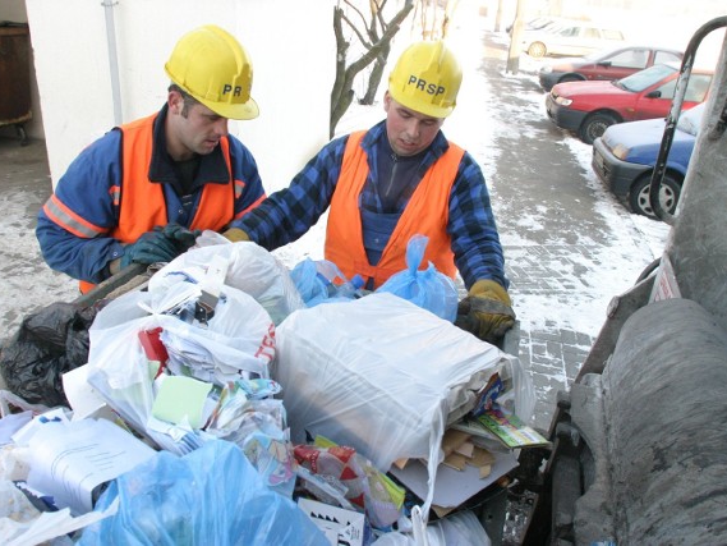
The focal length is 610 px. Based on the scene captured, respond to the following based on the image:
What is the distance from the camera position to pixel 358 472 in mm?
1365

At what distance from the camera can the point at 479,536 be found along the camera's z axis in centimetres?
144

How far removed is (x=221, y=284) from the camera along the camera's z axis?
163 cm

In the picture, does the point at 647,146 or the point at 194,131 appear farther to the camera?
the point at 647,146

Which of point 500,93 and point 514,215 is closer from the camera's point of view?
point 514,215

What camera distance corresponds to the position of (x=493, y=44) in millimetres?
30889

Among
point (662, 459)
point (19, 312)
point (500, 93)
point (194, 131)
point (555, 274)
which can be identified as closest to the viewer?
point (662, 459)

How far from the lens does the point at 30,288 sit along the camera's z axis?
5186 millimetres

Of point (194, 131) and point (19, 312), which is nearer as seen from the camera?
point (194, 131)

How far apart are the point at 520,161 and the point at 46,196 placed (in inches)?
294

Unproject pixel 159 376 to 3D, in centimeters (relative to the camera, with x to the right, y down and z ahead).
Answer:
(-45, 23, 134)

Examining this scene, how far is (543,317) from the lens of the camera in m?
5.51

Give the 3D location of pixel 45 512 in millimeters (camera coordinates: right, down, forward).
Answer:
(-558, 419, 1071)

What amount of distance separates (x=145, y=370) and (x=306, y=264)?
3.22ft

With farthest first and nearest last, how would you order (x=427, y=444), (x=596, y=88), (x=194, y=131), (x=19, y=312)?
(x=596, y=88) → (x=19, y=312) → (x=194, y=131) → (x=427, y=444)

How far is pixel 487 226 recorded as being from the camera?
2.53 meters

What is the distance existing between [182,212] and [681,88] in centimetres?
189

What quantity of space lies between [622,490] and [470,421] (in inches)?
15.8

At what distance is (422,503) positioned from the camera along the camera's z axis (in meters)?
1.42

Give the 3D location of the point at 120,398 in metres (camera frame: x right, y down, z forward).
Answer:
(-0.52, 0.27, 1.30)

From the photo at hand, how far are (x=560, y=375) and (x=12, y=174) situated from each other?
23.2ft

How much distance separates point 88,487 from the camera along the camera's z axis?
106cm

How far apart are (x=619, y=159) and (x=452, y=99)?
7294 millimetres
